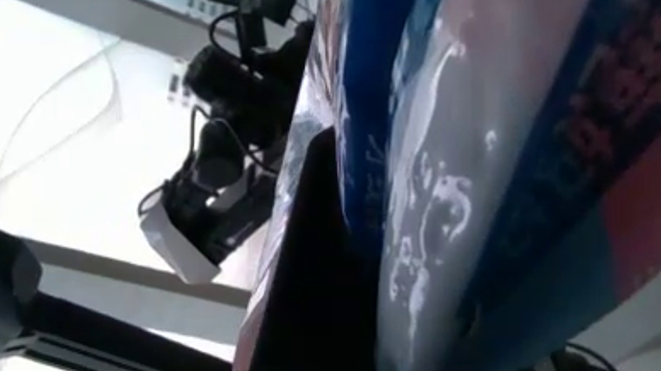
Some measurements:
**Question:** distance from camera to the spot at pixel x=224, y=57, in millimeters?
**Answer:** Roughly 617 mm

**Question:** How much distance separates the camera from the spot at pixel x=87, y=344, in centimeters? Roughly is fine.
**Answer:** Roughly 35 cm

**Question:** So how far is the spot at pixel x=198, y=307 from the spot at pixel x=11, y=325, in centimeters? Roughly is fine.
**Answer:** Roughly 154 cm

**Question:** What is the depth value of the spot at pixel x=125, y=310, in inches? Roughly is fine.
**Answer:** Roughly 68 in

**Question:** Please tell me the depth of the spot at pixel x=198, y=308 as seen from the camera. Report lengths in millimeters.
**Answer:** Roughly 1811 mm

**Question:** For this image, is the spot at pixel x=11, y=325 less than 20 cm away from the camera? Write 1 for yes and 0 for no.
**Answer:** 0

